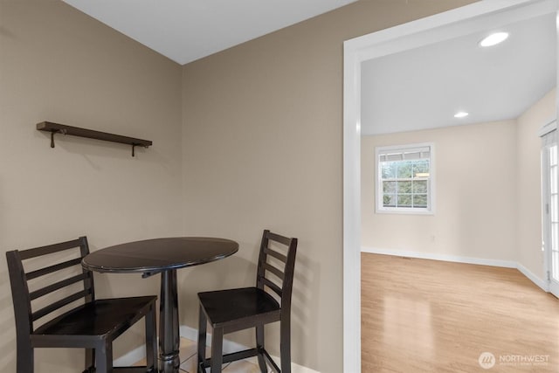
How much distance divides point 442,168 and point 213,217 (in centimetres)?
462

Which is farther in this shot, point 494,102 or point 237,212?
point 494,102

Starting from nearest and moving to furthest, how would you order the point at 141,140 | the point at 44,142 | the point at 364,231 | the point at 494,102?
the point at 44,142 < the point at 141,140 < the point at 494,102 < the point at 364,231

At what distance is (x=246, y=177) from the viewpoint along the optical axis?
2055 millimetres

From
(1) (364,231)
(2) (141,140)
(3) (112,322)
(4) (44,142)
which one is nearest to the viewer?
(3) (112,322)

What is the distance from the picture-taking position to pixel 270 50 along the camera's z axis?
6.41 feet

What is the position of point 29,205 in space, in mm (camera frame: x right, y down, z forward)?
(-1401, 108, 1475)

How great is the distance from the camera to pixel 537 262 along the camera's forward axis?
12.0 feet

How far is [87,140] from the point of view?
175 centimetres

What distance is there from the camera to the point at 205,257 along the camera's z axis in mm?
1283

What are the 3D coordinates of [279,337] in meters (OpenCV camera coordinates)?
(0.00, 1.07, 1.87)

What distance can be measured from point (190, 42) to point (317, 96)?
1.12 metres

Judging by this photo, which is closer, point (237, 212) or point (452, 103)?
point (237, 212)

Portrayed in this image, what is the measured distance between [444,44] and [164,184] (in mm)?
2613

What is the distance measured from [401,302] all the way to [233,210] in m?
2.32

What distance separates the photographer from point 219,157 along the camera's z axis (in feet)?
7.19

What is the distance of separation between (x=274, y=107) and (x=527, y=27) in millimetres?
1973

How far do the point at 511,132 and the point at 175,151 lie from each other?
5298 mm

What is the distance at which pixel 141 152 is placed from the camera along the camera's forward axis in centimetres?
207

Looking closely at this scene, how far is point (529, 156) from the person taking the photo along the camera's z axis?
3904 millimetres

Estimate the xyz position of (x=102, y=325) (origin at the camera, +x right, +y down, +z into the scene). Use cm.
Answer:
(-85, 67, 127)

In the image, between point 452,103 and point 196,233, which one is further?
point 452,103

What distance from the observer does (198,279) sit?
2.27 meters
